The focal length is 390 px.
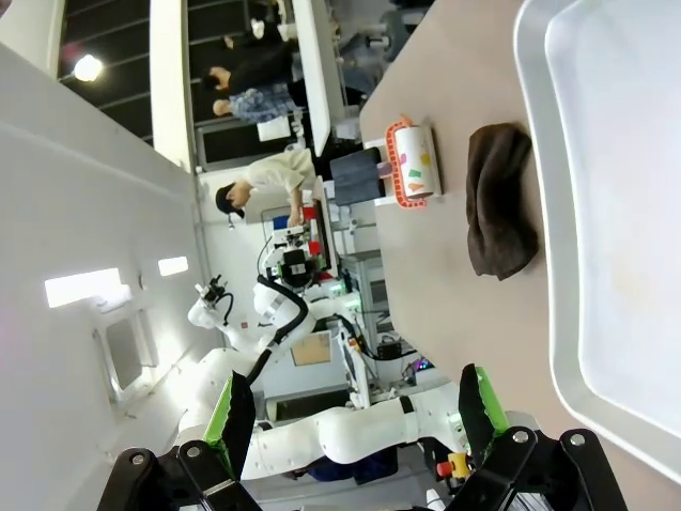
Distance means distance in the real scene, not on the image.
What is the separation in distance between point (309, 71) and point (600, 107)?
198.0 centimetres

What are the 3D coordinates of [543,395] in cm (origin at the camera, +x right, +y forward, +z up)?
(22.6, 37.4, -15.4)

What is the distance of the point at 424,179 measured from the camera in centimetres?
56.1

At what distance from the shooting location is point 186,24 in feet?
15.253

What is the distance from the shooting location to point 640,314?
22.6 centimetres

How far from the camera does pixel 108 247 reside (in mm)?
2750

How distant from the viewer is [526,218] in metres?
0.373

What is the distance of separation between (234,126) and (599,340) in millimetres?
5342

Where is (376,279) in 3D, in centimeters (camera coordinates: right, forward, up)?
(22.6, 242.3, -15.0)

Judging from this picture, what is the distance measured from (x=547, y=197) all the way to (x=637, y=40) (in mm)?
155

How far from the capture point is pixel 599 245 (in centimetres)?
26.6

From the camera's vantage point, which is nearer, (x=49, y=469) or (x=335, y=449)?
(x=335, y=449)

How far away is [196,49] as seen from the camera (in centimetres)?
469.4

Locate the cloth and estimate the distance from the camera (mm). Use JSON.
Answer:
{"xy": [504, 201], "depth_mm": 375}

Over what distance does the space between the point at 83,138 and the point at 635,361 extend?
3.352 metres

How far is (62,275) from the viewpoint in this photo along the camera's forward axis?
2.030 meters

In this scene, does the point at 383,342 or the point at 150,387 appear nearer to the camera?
the point at 383,342

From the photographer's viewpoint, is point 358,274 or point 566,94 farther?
point 358,274
